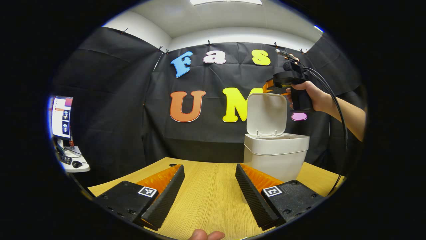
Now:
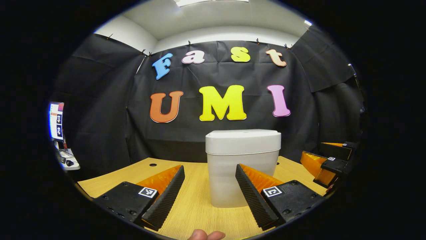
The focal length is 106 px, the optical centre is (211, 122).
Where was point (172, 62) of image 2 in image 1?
[192, 61]
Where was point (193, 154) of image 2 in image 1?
[215, 154]
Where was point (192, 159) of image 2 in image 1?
[214, 159]
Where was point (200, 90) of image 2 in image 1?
[223, 90]
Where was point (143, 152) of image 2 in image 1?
[160, 152]
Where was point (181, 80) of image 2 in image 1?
[203, 80]
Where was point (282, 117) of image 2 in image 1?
[299, 121]
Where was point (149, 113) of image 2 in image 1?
[169, 112]
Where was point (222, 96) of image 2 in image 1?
[245, 98]
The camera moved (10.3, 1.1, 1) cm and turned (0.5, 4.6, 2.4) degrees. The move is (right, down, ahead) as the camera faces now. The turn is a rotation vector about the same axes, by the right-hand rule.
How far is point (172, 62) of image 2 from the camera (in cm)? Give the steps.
In image 1: (192, 61)
Lens distortion: too large to triangulate
Depth by eye ≈ 80.6 cm
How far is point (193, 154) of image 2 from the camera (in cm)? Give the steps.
In image 1: (215, 154)
Lens distortion: too large to triangulate
Depth by eye ≈ 68.6 cm
